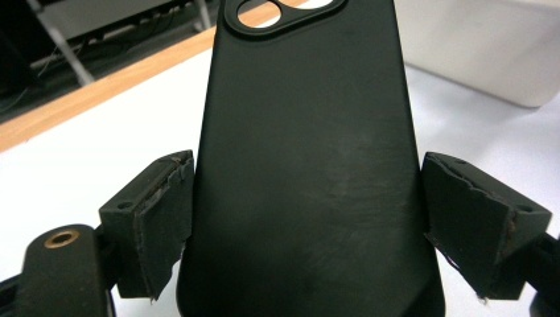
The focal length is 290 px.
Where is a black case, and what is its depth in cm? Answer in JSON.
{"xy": [308, 246], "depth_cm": 8.6}
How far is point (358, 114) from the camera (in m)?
0.099
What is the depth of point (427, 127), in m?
0.280
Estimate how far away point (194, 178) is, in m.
0.097
